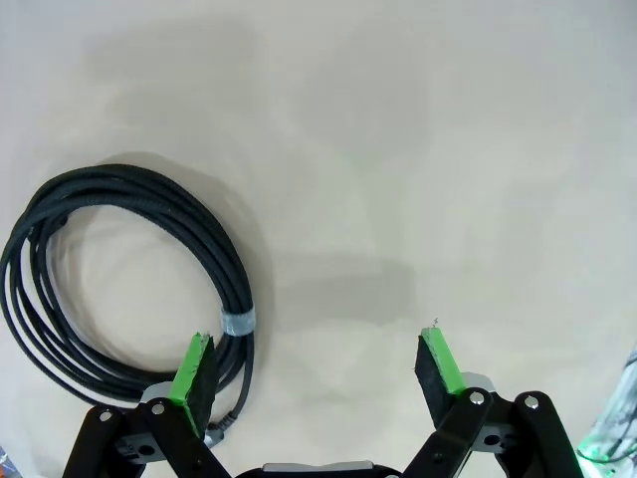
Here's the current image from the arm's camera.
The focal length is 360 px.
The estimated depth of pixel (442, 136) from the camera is one hundred forty-three millimetres.
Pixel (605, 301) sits one hundred sixty-nine millimetres from the camera.
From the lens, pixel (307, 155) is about one hundred forty-seven millimetres away.
